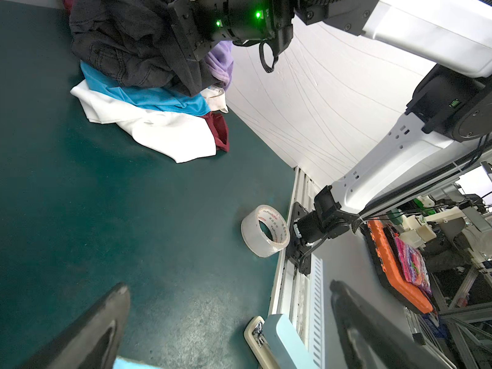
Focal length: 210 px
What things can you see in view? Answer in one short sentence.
I can see a dark green tabletop, a pile of cloths, a roll of tape, a black and white robot arm, and an orange container.
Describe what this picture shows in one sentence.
A wrist or gripper camera looks over a dark green table with a heap of fabric and a roll of tape on it, while a black and white robot arm stands at the table's edge.
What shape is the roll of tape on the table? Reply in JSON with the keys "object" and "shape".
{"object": "roll of tape", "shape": "ring"}
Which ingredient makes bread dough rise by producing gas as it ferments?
Yeast
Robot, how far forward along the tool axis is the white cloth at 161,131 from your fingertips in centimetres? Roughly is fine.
34 cm
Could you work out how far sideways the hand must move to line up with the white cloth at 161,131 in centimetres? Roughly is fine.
left by 13 cm
